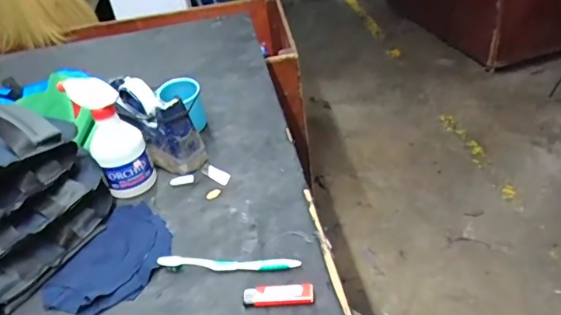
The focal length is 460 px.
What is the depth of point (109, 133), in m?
0.66
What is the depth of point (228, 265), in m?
0.58
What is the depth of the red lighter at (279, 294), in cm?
54.1
